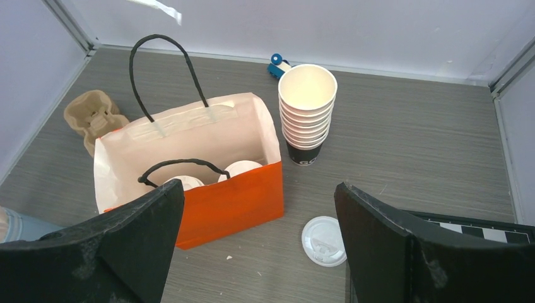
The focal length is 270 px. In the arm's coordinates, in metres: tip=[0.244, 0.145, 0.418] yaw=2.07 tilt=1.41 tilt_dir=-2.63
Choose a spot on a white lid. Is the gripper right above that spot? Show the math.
White lid: at (322, 241)
Spot straight below the gripper: (284, 278)
Offset right in the picture ≈ 0.073 m
Offset up in the picture ≈ 0.063 m
Picture right, in the arm's axes = (cos(yaw), sin(yaw)) = (cos(2.07), sin(2.07)) = (-0.479, 0.878)
Picture up, in the arm's axes = (-sin(yaw), cos(yaw)) = (-0.878, -0.479)
Move = offset right × picture right + offset up × picture up = 0.073 × (-0.479, 0.878) + 0.063 × (-0.878, -0.479) = (-0.090, 0.034) m
Goal = tip + move = (0.244, 0.145) + (-0.090, 0.034) = (0.154, 0.179) m
Length of the move = √((-0.090)² + 0.034²) = 0.096 m
Lined up (within 0.02 m)? 0.096 ≥ 0.02, so no
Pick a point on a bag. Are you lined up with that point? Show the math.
Bag: at (217, 129)
Spot straight below the gripper: (284, 278)
Offset right in the picture ≈ -0.086 m
Offset up in the picture ≈ 0.186 m
Picture right, in the arm's axes = (cos(yaw), sin(yaw)) = (cos(2.07), sin(2.07)) = (-0.479, 0.878)
Picture up, in the arm's axes = (-sin(yaw), cos(yaw)) = (-0.878, -0.479)
Move = offset right × picture right + offset up × picture up = -0.086 × (-0.479, 0.878) + 0.186 × (-0.878, -0.479) = (-0.122, -0.165) m
Goal = tip + move = (0.244, 0.145) + (-0.122, -0.165) = (0.122, -0.020) m
Length of the move = √((-0.122)² + (-0.165)²) = 0.205 m
Lined up (within 0.02 m)? 0.205 ≥ 0.02, so no
